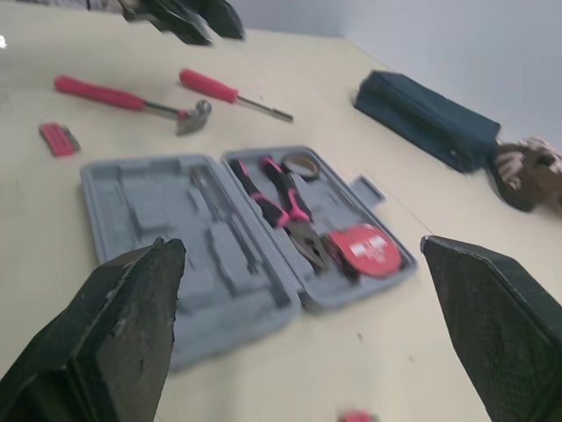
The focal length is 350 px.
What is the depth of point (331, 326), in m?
0.26
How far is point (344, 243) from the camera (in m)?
0.30
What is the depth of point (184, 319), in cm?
22.4
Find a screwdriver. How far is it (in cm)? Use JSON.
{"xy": [191, 79], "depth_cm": 48.5}
